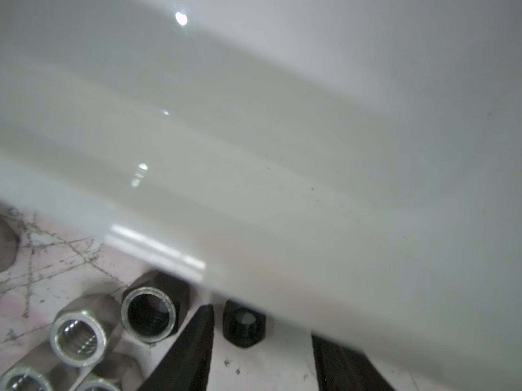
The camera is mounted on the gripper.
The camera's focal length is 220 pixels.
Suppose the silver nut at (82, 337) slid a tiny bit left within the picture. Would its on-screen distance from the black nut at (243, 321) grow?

Yes

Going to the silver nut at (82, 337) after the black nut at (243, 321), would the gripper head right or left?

Left

